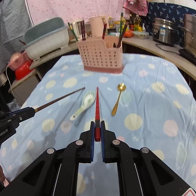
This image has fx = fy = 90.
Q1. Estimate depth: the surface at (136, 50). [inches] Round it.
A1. Looks like 27 in.

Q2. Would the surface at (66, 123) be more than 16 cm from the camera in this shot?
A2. Yes

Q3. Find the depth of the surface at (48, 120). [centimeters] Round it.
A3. Its depth is about 26 cm.

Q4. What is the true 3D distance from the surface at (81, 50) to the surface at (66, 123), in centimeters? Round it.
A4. Approximately 30 cm.

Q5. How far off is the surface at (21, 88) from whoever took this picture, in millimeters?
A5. Depth: 629 mm.

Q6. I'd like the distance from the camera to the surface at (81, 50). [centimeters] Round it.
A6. It's about 36 cm away.

